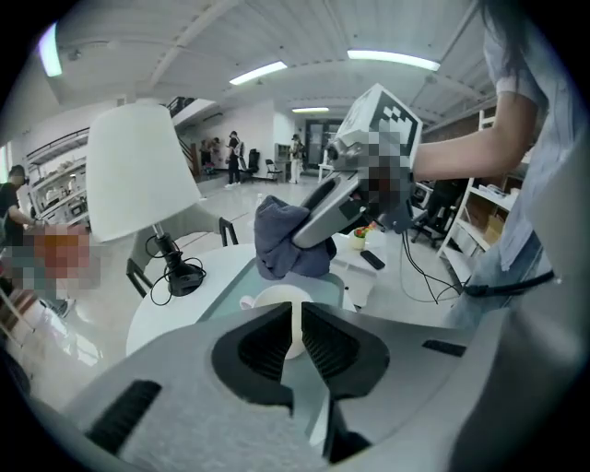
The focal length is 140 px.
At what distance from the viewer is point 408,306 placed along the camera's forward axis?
3.148 ft

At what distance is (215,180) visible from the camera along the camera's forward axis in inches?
138.01

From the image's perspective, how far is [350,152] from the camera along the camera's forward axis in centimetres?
12.9

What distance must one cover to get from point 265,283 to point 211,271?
150 mm

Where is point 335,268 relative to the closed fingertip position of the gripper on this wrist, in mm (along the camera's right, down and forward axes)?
(245, 162, 733)

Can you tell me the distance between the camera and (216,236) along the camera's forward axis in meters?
1.663

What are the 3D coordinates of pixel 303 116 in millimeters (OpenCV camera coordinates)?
(333, -4339, 4227)

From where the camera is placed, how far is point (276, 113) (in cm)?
345.6

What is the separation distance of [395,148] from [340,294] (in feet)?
0.918

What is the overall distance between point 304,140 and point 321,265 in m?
5.737

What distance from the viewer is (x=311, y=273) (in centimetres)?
16.8

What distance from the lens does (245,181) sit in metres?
4.362

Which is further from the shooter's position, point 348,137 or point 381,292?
point 381,292

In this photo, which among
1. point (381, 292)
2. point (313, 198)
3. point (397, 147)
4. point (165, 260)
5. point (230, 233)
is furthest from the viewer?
point (381, 292)

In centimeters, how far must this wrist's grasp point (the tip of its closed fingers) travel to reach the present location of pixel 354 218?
8.7

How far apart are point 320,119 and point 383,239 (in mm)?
5338

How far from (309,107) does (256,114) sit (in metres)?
1.685

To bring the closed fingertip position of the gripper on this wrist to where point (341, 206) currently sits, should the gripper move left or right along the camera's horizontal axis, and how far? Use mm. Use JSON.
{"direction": "right", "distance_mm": 35}

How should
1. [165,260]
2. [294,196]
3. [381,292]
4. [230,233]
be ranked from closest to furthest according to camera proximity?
[165,260], [230,233], [381,292], [294,196]

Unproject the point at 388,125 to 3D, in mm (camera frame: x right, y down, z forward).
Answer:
(83, -96, 91)

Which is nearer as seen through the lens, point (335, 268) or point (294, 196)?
point (335, 268)

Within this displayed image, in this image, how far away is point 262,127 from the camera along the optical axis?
3665mm

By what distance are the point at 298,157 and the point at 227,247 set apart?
4220 mm

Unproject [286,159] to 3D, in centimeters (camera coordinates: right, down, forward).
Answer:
(-28.4, -250.9, 436.0)

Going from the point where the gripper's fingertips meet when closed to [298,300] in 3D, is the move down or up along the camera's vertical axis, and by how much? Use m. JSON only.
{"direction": "down", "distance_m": 0.037}

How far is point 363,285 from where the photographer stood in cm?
82.1

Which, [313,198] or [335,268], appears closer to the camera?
[313,198]
